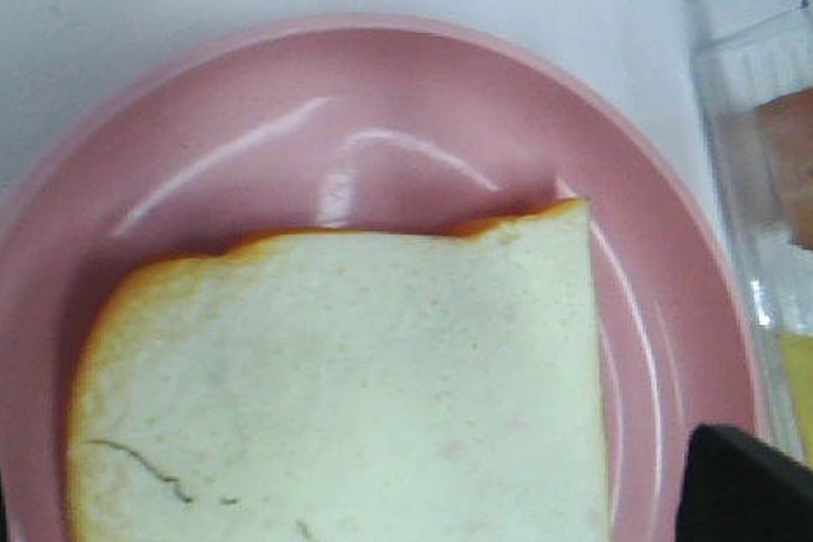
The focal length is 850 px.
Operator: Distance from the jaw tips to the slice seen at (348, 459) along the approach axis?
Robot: approximately 5.5 centimeters
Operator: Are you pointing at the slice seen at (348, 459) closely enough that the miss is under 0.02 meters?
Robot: nope
